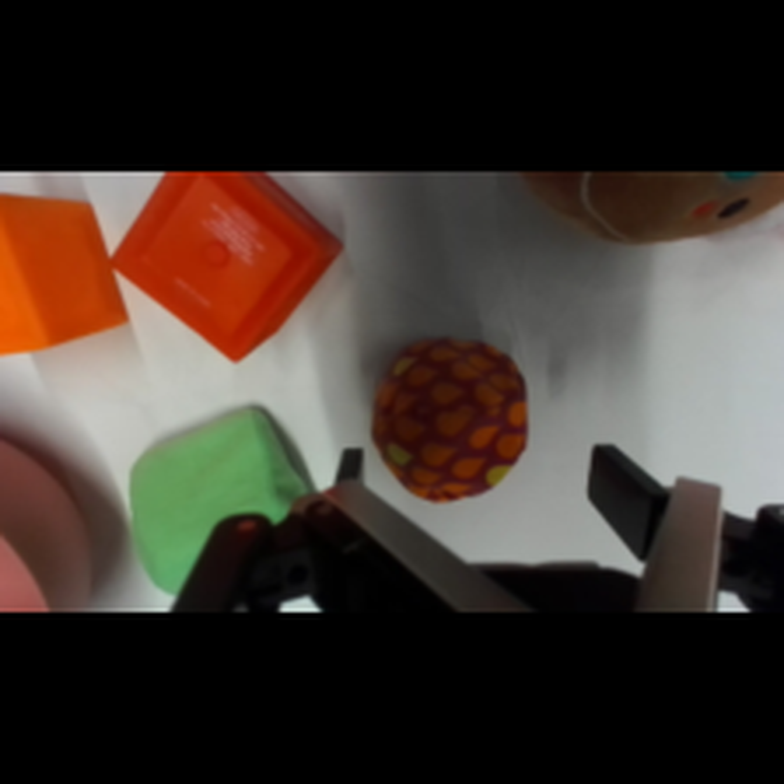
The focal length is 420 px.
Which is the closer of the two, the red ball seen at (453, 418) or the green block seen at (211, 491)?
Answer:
the red ball
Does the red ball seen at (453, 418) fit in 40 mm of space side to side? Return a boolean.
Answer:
false
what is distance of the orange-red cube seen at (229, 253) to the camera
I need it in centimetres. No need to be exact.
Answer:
14 cm
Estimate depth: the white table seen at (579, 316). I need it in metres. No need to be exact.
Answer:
0.20 m
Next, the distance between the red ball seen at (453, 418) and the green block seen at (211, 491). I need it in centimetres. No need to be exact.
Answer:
12 cm
